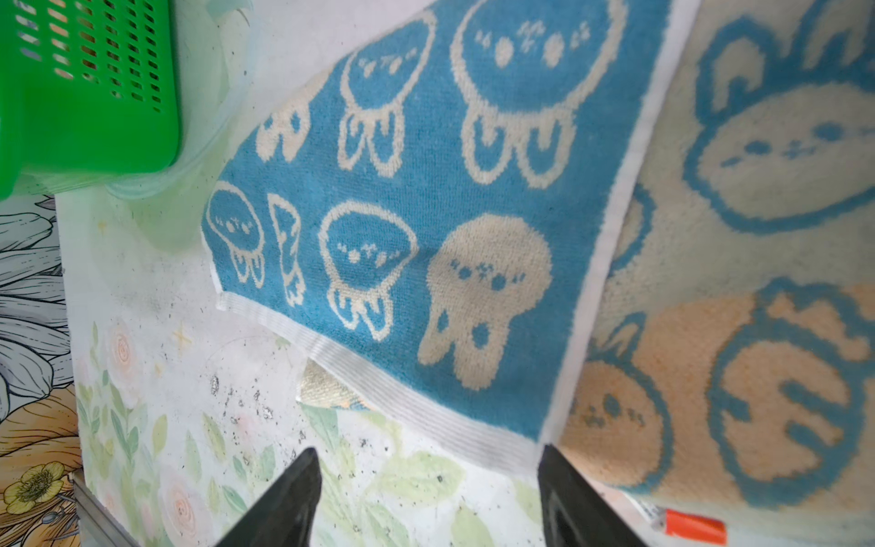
Input: The green basket seen at (89,115), relative to the gripper: left side or right side?
Output: left
Input: How far ahead, along the approach direction, is the towel seen at (414,213) from the gripper fingers?
Output: 6.8 centimetres
Input: In the gripper's own frame, what is the left/right and up/down move toward the towel seen at (414,213)?
Output: left: 0.5 centimetres, up: 5.6 centimetres
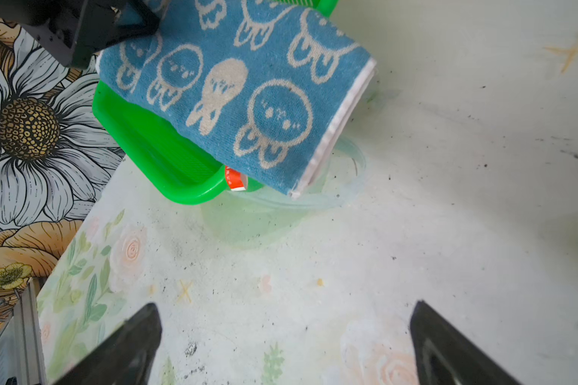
Input: The blue towel seen at (255,76), relative to the gripper: left side or right side?
Output: left
Input: How far ahead, along the approach direction, is the small orange tag seen at (237,180) from the gripper fingers?
Output: 12.8 centimetres
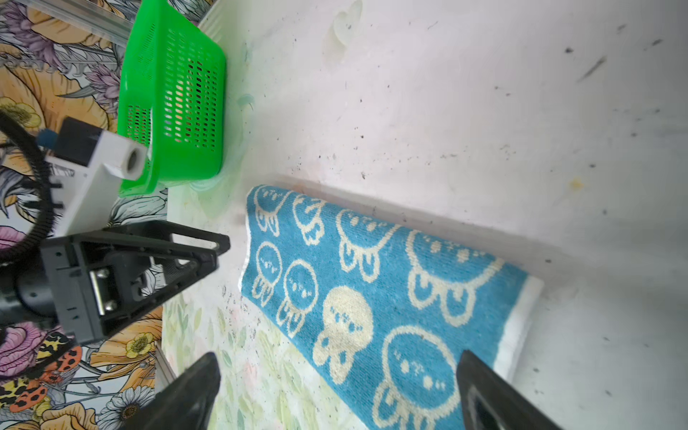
Input: The blue towel seen at (381,297), relative to the gripper: left side or right side?
Output: right
Input: How far ahead, along the approach direction, is the blue towel seen at (381,297) from the gripper fingers?
Output: 6.9 centimetres
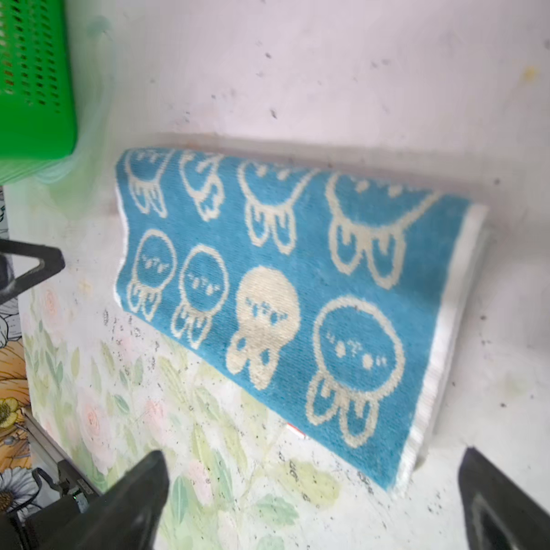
Input: How far ahead, along the approach direction, is the blue towel seen at (301,272) from the gripper fingers?
Output: 9.4 centimetres
